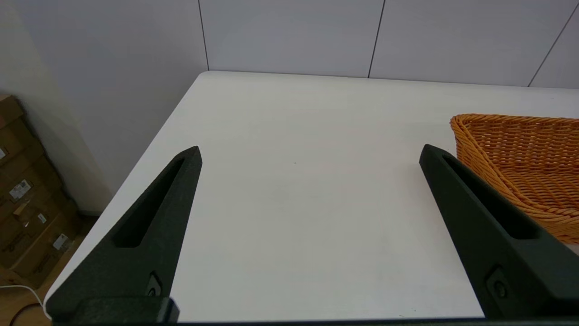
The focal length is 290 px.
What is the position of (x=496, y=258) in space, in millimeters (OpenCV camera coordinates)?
(55, 25, 79)

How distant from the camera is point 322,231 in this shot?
1.167 ft

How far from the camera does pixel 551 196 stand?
0.418 m

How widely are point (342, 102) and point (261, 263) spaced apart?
40.6cm

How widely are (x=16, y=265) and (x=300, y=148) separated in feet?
3.091

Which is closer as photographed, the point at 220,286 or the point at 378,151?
the point at 220,286

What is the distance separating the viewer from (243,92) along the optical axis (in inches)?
24.43

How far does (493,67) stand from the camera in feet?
2.335

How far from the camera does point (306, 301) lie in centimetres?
28.9

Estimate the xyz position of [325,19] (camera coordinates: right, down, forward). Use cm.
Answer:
(6.9, -32.2, 63.5)

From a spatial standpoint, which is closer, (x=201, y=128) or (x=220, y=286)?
(x=220, y=286)

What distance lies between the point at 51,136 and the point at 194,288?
859mm

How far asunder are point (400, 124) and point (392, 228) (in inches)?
10.53

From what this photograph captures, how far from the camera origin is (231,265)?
1.027 feet

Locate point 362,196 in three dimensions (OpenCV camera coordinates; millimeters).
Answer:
(95, 41, 406)

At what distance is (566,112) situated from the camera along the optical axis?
0.653 m

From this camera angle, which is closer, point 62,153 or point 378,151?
point 378,151

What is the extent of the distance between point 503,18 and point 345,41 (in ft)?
1.142

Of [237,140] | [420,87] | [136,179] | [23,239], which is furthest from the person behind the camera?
[23,239]

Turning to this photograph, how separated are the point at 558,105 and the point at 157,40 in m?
0.947

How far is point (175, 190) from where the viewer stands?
0.299 feet

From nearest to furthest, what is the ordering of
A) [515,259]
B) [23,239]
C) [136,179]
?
[515,259], [136,179], [23,239]

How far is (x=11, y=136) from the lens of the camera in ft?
2.601
